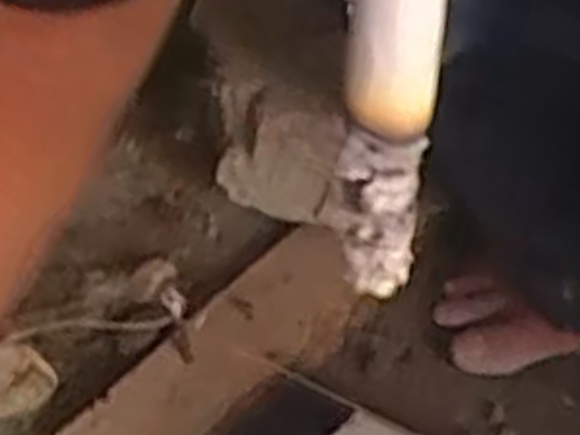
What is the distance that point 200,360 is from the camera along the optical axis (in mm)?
611

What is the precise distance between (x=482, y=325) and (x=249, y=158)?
0.159 meters

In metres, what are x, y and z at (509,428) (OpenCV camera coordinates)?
(0.107, 0.104, 0.569)

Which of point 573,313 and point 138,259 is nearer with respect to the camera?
point 573,313

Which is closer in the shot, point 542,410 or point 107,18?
point 107,18

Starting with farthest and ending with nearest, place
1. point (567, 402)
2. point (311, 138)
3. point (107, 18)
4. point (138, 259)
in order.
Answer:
point (138, 259) → point (311, 138) → point (567, 402) → point (107, 18)

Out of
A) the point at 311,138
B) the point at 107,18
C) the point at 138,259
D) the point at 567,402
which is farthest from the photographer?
the point at 138,259

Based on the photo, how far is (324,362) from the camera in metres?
0.619

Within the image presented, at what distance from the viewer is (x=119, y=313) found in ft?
2.246

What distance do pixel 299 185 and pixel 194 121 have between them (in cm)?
14.1

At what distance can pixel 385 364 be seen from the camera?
2.024ft

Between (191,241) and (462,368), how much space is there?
201mm

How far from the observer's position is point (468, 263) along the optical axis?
632mm

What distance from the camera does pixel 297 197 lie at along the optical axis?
65.9 centimetres

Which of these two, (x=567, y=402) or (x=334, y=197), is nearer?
(x=567, y=402)

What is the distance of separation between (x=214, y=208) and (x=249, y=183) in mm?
93

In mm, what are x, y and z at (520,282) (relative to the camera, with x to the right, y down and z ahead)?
(121, 34, 607)

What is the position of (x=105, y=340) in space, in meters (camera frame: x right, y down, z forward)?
(-0.101, 0.068, 0.665)

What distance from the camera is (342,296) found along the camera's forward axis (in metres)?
0.641

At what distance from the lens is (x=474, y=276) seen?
62.4 centimetres

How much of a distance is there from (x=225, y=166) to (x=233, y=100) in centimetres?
4.0

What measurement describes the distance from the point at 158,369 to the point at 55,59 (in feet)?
0.767

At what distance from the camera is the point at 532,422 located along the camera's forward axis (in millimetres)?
568
